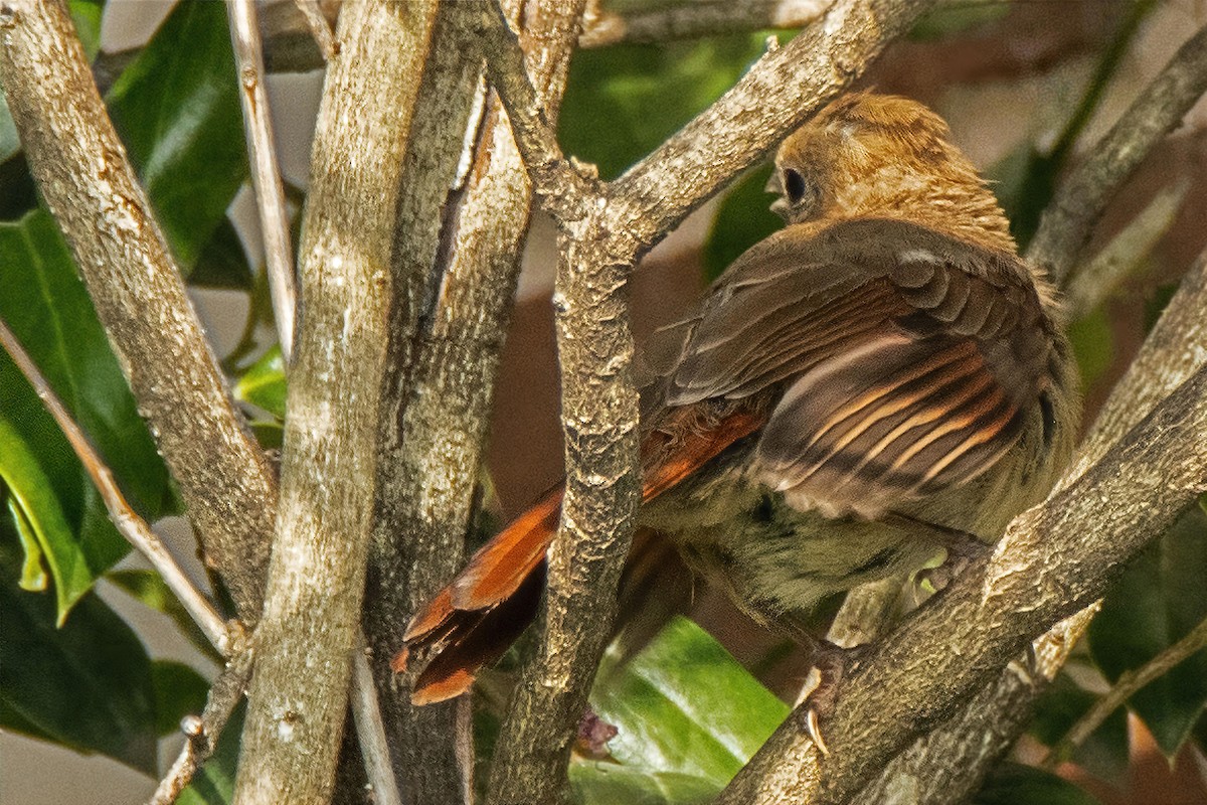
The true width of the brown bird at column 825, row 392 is 2.7 in.
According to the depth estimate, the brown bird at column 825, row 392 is 14.7 in from the camera.
